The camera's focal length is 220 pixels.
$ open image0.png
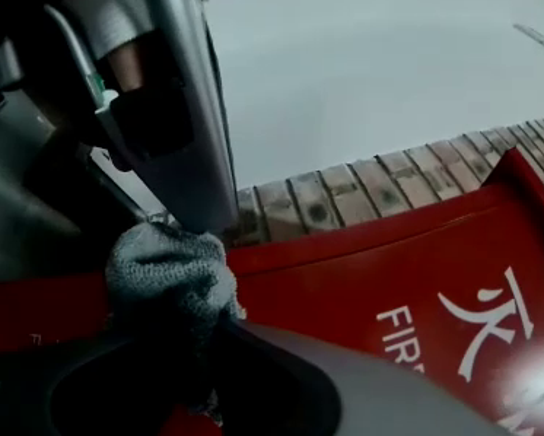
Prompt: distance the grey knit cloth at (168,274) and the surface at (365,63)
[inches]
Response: 16.2 inches

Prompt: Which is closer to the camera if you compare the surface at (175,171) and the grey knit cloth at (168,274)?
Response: the surface at (175,171)

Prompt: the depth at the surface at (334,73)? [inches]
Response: 12.2 inches

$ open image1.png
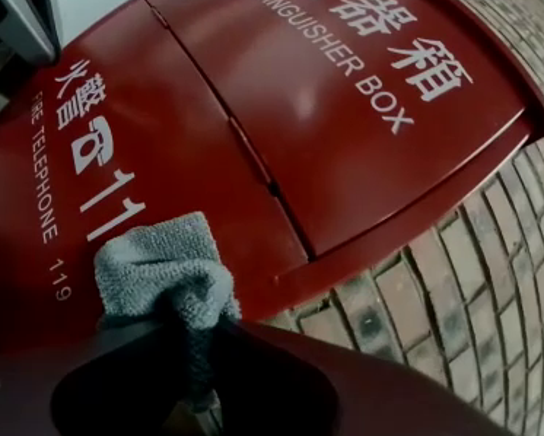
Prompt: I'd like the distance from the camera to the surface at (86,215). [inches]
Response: 4.5 inches

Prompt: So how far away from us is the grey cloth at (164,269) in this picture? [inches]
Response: 3.7 inches

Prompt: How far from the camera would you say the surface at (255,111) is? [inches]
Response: 4.8 inches

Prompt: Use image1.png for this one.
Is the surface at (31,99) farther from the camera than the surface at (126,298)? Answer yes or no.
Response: yes

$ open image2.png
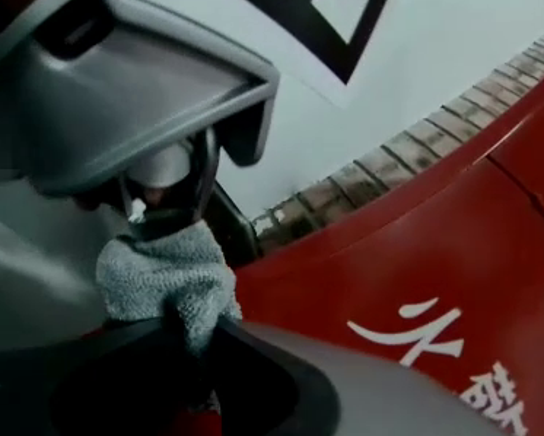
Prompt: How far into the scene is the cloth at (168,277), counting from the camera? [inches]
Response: 3.1 inches

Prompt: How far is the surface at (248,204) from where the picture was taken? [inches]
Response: 15.6 inches

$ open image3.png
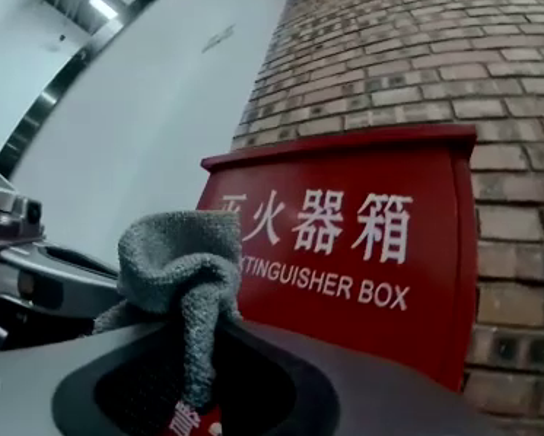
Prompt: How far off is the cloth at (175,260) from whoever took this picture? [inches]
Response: 3.9 inches

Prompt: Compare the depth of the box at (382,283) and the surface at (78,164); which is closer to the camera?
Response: the box at (382,283)

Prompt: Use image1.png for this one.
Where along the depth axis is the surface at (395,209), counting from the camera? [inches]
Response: 4.5 inches

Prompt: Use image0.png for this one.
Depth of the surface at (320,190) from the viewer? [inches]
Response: 15.4 inches

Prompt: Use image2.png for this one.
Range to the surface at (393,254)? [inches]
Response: 4.6 inches

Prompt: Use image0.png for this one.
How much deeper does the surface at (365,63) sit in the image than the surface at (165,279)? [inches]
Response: 8.9 inches

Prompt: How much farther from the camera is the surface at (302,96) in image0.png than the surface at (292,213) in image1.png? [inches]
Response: 7.6 inches

